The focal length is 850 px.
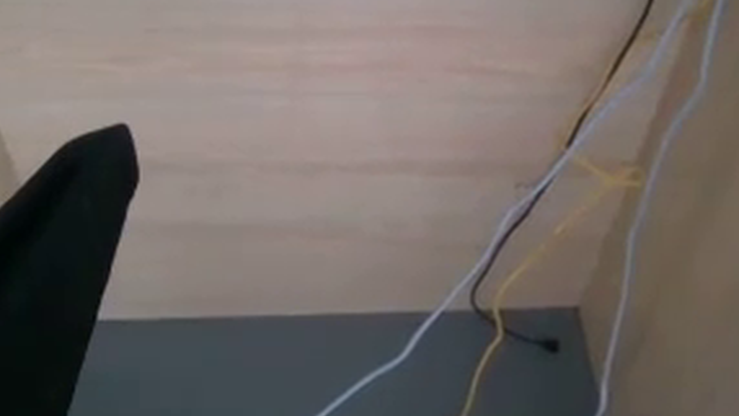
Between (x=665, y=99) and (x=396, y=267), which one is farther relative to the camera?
(x=396, y=267)

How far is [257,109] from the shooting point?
947 mm

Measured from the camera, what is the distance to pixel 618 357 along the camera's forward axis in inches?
42.93

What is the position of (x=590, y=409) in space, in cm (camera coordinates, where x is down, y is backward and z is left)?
(27.5, -115.3, -30.0)

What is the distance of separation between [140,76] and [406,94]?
28.4 centimetres

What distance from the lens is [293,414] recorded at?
114.2 centimetres

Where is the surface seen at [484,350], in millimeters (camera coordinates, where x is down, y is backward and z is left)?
(201, -1198, -161)

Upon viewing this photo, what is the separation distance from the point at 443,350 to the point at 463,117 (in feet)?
1.25

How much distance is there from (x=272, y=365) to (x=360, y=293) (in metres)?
0.16

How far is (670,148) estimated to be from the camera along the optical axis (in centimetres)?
92.2

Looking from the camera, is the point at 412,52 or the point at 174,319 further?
the point at 174,319

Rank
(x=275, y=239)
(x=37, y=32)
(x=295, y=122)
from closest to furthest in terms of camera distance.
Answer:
(x=37, y=32)
(x=295, y=122)
(x=275, y=239)

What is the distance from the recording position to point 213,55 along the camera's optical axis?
0.89 metres

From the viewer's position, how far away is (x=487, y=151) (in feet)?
3.29

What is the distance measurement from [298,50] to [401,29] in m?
0.11

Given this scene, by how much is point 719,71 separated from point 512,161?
0.28 m

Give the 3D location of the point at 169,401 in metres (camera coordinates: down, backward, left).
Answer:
(0.258, -1.145, 0.265)

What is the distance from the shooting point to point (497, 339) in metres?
1.21

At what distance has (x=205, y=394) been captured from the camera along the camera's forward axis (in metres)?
1.16

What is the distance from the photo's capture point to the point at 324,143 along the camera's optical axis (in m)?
0.99

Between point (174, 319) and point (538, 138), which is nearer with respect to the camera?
point (538, 138)

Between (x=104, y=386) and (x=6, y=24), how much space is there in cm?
52.2

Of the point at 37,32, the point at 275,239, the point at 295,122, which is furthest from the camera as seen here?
the point at 275,239
